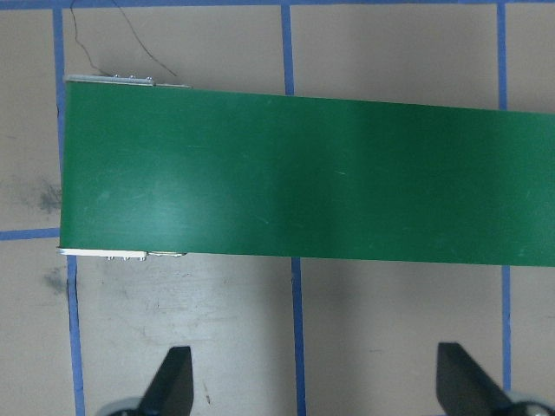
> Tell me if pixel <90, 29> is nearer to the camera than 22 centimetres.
no
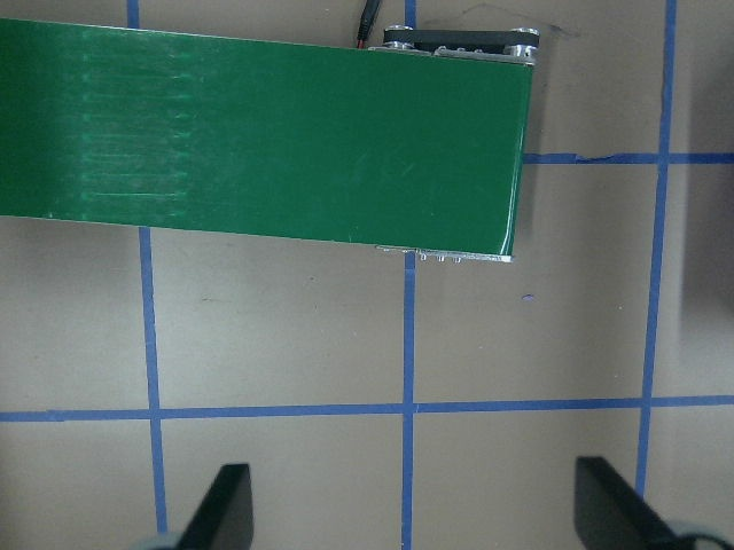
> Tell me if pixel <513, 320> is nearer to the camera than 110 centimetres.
yes
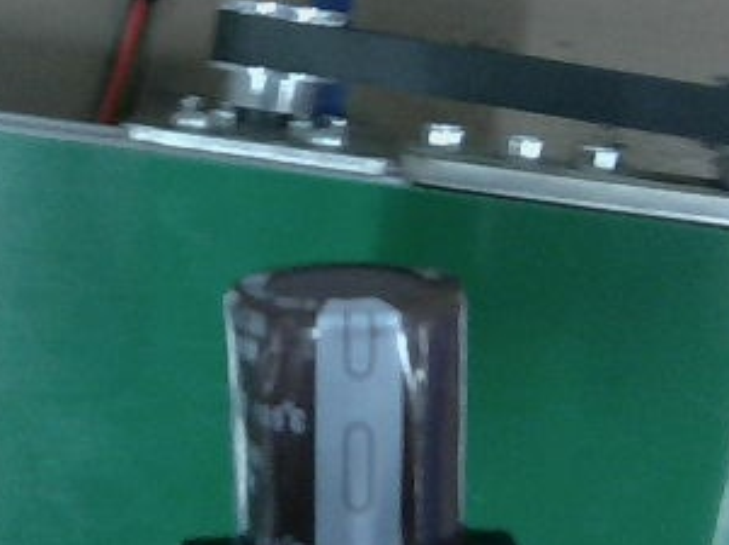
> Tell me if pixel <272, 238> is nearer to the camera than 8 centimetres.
no
